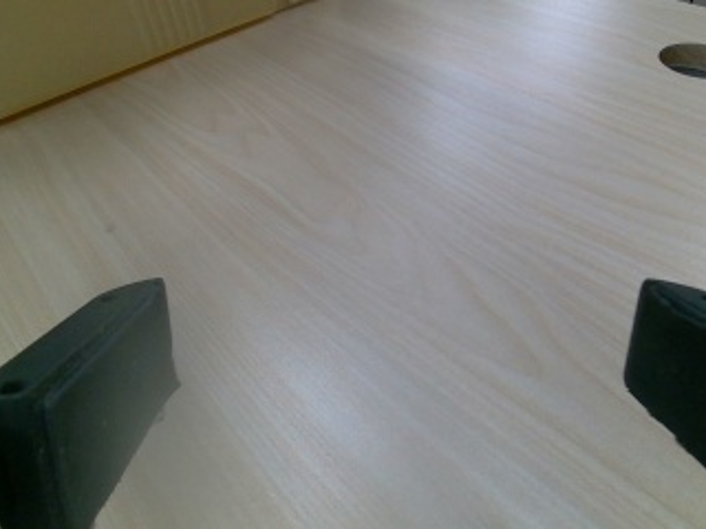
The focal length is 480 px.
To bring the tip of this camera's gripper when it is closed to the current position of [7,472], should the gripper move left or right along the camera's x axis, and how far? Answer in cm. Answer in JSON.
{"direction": "left", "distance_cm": 5.2}

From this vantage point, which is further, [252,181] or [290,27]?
[290,27]

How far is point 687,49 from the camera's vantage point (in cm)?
33.1

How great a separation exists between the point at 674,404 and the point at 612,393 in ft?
0.34

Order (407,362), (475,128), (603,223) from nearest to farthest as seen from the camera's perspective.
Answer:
(407,362)
(603,223)
(475,128)

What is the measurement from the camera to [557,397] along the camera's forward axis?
0.18 m

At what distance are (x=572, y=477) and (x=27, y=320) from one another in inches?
9.21

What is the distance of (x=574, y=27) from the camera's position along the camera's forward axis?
0.36 meters

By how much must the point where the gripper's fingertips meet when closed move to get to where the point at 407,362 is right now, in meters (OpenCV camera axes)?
(0.012, 0.030, 0.078)

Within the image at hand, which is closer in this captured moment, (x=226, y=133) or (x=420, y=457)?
(x=420, y=457)

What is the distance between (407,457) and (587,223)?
14.4cm

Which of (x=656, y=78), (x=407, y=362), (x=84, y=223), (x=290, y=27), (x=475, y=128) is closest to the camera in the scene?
(x=407, y=362)

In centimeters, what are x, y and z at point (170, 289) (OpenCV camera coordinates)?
(-8.5, 1.2, 22.3)

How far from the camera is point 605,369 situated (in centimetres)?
18.2

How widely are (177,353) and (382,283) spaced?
0.09 meters

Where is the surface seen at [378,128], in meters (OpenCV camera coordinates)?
(0.016, -0.083, 0.292)

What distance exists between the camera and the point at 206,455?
0.17 m

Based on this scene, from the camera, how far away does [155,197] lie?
0.27 m

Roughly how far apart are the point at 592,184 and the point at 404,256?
0.11m

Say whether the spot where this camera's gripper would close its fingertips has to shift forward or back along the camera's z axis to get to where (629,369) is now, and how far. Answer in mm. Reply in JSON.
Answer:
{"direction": "back", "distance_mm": 21}

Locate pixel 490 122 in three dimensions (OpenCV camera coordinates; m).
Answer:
(0.083, -0.086, 0.289)

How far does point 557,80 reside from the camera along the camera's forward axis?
313mm

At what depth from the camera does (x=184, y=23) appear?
1.205ft

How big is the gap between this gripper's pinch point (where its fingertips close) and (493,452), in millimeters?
87

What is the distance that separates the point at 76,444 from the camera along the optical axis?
0.06m

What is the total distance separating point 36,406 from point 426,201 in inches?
8.33

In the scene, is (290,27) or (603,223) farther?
(290,27)
